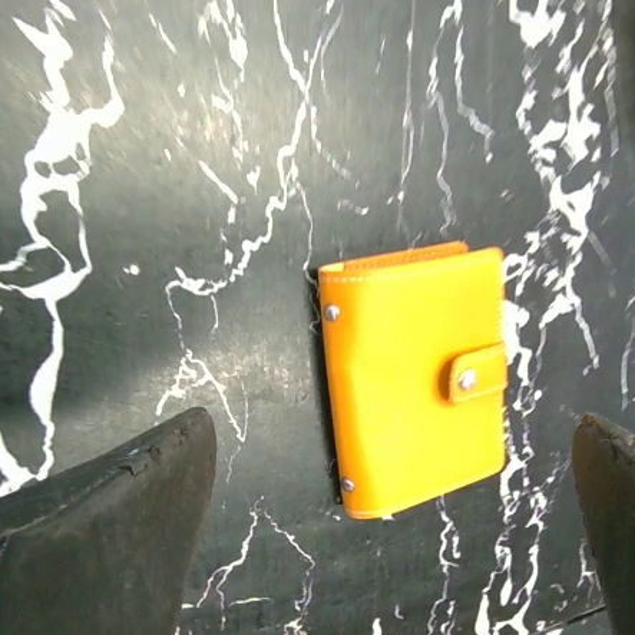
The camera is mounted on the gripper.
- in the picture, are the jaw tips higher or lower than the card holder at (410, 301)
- Lower
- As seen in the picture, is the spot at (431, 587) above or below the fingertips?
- Below
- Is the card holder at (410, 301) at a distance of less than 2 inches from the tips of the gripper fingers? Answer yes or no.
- No
